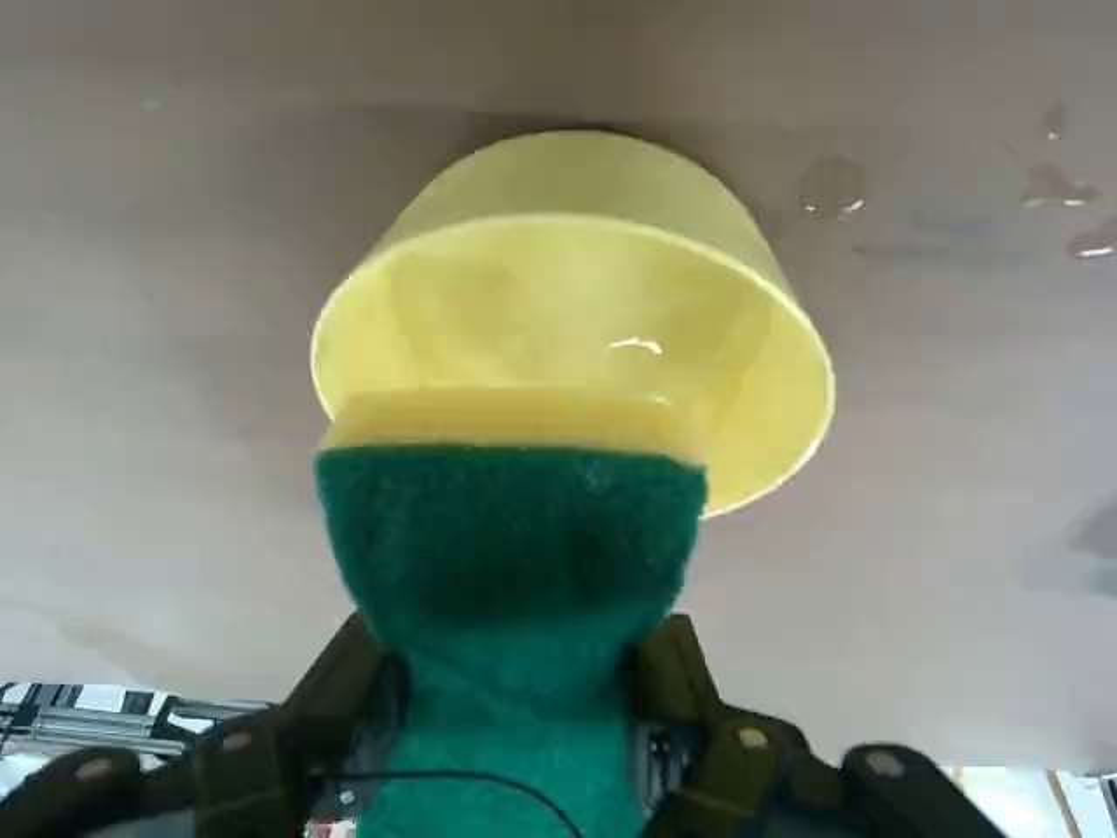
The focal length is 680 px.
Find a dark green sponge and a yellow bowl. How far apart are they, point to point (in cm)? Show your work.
Dark green sponge: pixel (510, 568), depth ≈ 10.9 cm
Yellow bowl: pixel (568, 261), depth ≈ 17.3 cm
Gap in the image plane ≈ 6.6 cm
Depth gap = 17.3 - 10.9 = 6.4 cm
Total distance = √(gap in the image plane² + depth gap²) = √(6.6² + 6.4²) = 9.2 cm
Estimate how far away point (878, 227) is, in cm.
16.1
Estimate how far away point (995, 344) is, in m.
0.191
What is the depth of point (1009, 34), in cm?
12.4
